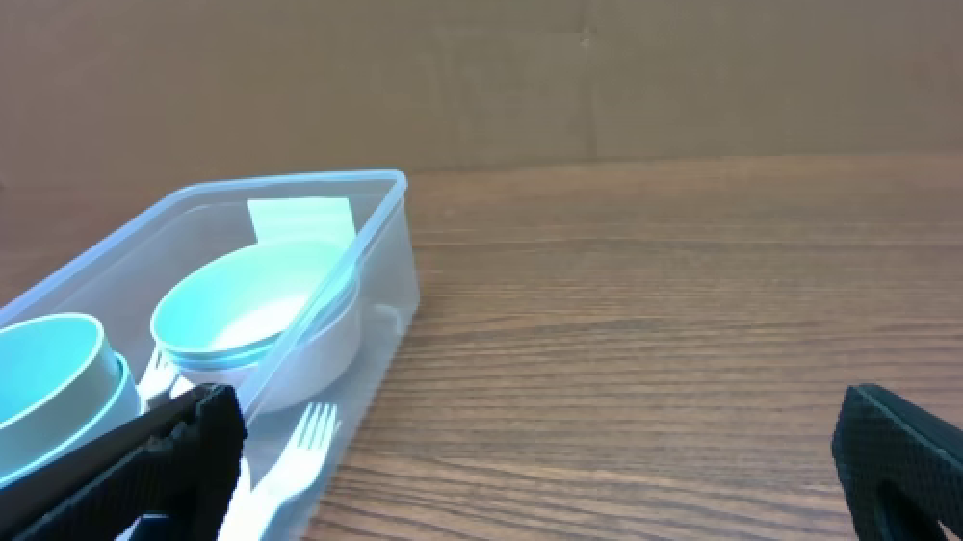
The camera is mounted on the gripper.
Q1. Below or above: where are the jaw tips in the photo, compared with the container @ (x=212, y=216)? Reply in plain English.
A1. In the photo, the jaw tips are below the container @ (x=212, y=216).

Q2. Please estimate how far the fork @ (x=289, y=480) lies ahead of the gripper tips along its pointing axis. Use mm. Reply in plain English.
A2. 151 mm.

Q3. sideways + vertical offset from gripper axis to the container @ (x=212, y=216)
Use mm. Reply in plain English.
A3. Move 235 mm to the left and 135 mm down.

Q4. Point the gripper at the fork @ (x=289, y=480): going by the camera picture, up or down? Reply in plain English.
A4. The gripper should go down.

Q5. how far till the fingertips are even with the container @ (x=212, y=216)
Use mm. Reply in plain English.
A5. Approx. 335 mm.

